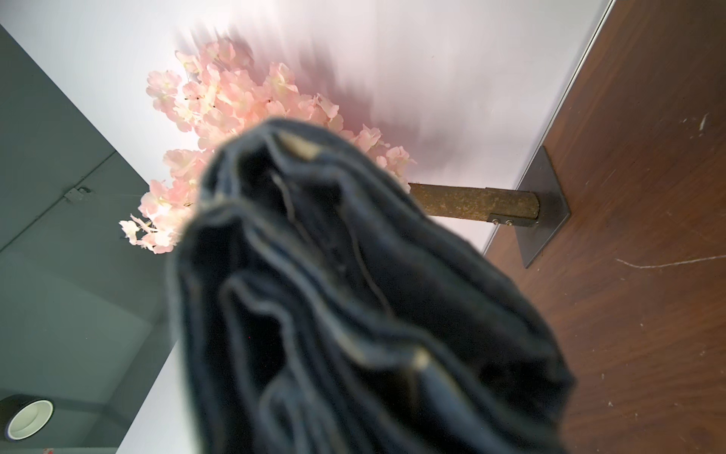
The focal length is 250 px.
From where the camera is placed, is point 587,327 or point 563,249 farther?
point 563,249

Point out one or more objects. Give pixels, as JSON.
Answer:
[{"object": "roll", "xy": [354, 295]}]

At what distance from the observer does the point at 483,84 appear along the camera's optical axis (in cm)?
41.9

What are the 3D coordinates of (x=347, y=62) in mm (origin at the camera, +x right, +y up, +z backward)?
(-30, 252, -419)

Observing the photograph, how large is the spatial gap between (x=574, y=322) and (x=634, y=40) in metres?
0.28

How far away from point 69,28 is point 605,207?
2.729 feet

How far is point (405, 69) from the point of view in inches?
16.43

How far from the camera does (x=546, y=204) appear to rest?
1.233ft

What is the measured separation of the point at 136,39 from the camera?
0.43 m

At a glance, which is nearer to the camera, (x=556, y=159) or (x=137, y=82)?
(x=556, y=159)

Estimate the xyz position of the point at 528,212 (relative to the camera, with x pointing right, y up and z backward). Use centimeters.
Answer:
(25.3, 2.0, -39.8)

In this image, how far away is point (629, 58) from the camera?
0.25m

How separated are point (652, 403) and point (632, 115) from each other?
0.791 feet

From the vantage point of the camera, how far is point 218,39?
0.41m

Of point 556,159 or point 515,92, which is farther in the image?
point 515,92

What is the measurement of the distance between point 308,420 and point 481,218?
0.43 m

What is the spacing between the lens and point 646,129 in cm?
23.0

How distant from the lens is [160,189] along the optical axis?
301 millimetres
